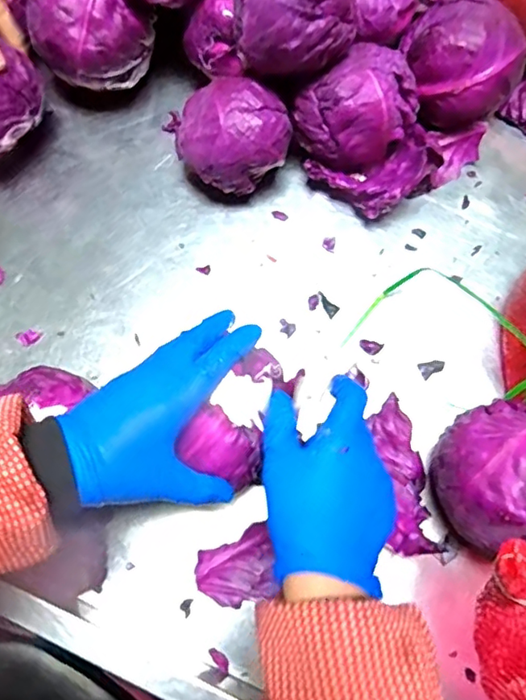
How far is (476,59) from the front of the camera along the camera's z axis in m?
0.453

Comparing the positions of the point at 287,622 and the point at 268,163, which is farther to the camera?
the point at 268,163

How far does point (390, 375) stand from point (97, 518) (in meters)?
0.273

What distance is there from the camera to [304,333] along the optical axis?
1.635 ft

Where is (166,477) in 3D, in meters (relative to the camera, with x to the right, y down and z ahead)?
(-0.062, 0.081, 0.361)

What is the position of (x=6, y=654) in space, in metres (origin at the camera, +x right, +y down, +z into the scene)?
(-0.161, 0.190, 0.362)

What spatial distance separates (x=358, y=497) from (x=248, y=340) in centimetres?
13.3

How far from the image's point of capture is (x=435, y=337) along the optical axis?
0.497 m

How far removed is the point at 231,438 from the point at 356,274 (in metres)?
0.219

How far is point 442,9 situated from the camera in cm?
46.4

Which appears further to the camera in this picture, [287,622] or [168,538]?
[168,538]

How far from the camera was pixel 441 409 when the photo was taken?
47.0 centimetres

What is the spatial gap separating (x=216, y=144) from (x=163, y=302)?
0.149m

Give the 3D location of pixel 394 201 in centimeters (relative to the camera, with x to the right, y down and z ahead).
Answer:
(11.8, -13.3, 49.2)

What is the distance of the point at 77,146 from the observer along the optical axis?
0.564 metres

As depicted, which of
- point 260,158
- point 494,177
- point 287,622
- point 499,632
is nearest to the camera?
point 287,622

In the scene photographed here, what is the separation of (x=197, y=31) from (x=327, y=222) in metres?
0.210

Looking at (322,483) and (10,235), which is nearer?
(322,483)

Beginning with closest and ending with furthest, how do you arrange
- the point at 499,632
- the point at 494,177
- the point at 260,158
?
the point at 499,632 → the point at 260,158 → the point at 494,177

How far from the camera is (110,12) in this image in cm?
47.9

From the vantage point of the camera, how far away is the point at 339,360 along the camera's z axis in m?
0.487

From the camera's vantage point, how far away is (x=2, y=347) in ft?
1.686

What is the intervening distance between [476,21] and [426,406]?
32.5 centimetres
